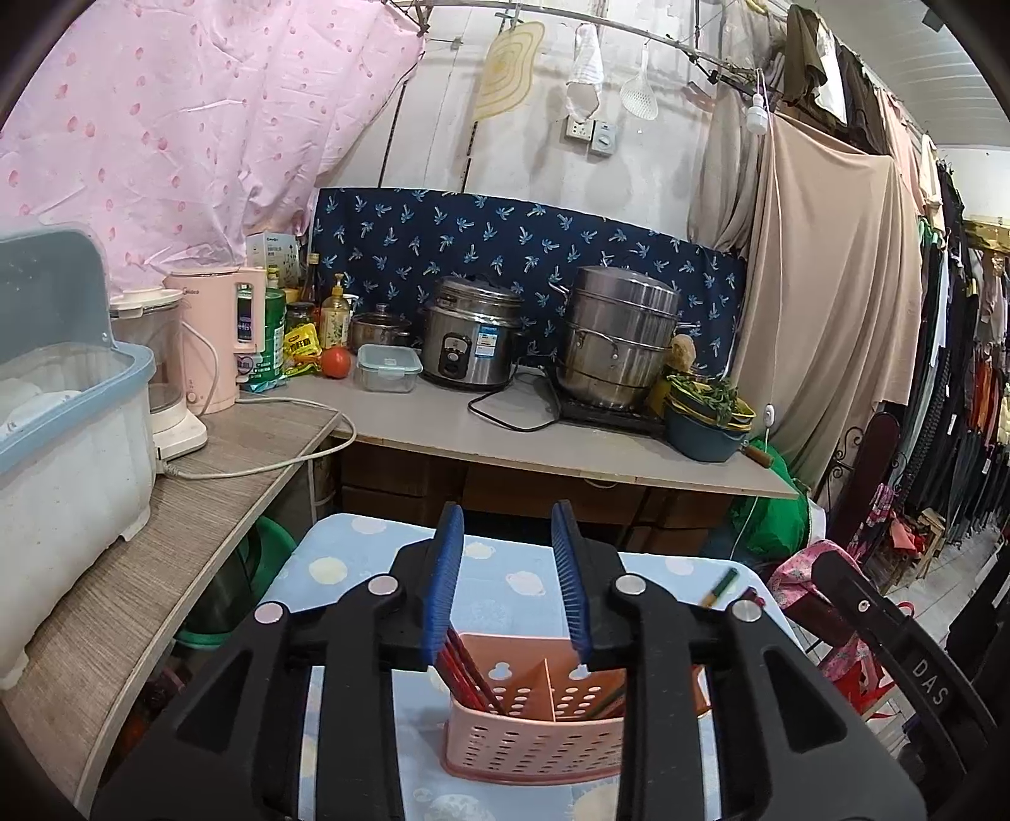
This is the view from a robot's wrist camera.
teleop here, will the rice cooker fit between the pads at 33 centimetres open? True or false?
true

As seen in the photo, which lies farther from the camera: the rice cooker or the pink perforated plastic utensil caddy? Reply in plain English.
The rice cooker is further.

